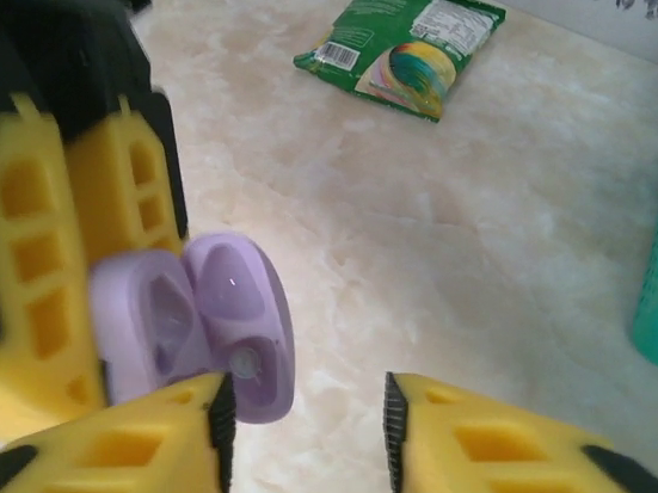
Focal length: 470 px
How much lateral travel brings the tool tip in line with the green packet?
Looks like 77 mm to the right.
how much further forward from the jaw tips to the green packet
Around 346 mm to go.
